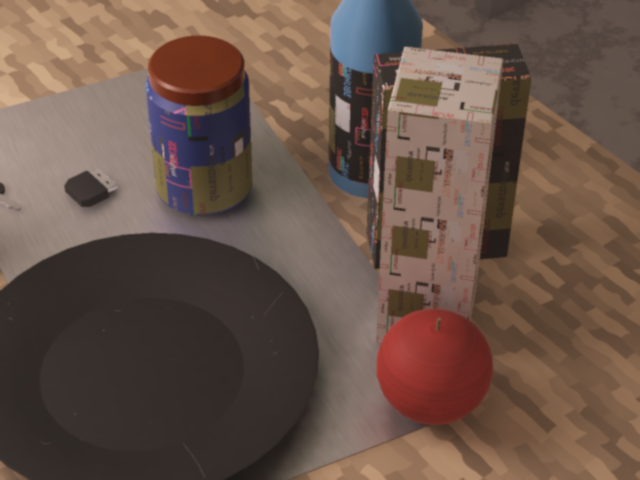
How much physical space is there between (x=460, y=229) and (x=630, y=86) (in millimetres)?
1823

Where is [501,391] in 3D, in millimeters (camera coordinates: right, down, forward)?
(126, 105, 973)

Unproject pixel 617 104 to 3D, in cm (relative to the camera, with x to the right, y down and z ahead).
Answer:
(55.1, -25.1, 260.5)

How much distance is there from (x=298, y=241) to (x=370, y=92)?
0.128m

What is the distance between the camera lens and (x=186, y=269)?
1.039 meters

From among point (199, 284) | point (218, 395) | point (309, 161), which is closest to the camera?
point (218, 395)

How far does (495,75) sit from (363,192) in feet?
0.826

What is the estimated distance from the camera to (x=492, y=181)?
3.325ft

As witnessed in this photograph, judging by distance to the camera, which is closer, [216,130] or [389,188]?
[389,188]

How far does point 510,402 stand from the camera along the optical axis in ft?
3.169

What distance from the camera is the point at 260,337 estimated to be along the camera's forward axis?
99.4cm

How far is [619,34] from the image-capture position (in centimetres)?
276.8

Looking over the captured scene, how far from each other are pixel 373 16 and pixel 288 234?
0.602 ft

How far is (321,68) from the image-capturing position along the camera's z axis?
1.243 m

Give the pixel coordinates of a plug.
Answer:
(89, 187)

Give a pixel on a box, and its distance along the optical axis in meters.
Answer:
(436, 182), 0.890 meters

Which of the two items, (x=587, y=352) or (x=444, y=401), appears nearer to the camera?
(x=444, y=401)

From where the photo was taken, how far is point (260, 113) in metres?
1.194

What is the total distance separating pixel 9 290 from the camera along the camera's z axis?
101.1 cm
